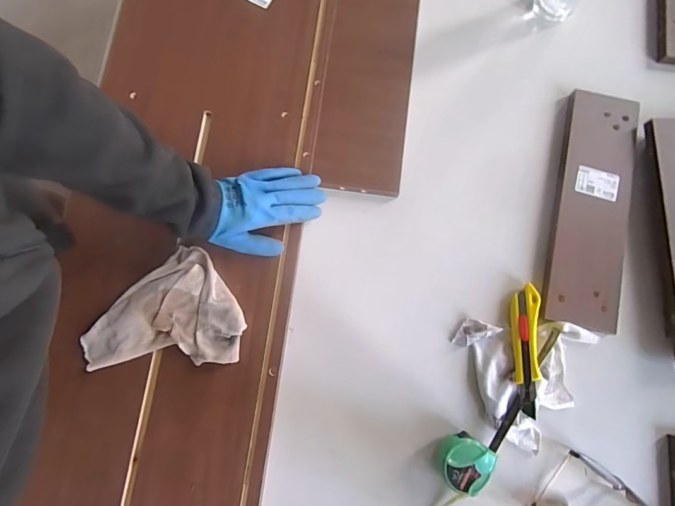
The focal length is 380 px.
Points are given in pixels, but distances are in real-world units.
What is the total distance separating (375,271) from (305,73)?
1.072 feet

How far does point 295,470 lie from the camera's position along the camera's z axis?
481mm

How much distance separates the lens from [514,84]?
611 millimetres

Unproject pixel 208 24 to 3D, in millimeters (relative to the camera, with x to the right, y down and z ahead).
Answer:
(-210, -372, 618)

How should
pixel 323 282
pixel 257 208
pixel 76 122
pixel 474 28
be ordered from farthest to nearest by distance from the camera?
pixel 474 28
pixel 323 282
pixel 257 208
pixel 76 122

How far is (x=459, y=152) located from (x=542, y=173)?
13.0cm

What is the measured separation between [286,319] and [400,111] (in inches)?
13.71

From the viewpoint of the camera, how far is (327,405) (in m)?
0.505

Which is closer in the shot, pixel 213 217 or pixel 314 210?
pixel 213 217

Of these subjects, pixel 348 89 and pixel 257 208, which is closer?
pixel 257 208

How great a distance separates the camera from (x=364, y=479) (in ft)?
1.626

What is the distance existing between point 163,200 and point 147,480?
355 mm

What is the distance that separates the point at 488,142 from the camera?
597mm

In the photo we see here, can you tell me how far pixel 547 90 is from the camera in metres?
0.611

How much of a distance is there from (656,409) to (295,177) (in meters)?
0.588

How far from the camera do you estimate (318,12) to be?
59.7 centimetres

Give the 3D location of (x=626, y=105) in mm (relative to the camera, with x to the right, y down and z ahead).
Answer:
(443, -226, 582)

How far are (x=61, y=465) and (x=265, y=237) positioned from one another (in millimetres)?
395

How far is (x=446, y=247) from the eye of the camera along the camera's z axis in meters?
0.561

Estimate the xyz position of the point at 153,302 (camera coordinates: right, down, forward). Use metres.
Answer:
(-0.244, 0.066, 0.503)

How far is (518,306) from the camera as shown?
529mm

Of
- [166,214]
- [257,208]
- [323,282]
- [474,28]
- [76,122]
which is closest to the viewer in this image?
[76,122]

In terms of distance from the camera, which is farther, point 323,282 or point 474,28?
point 474,28
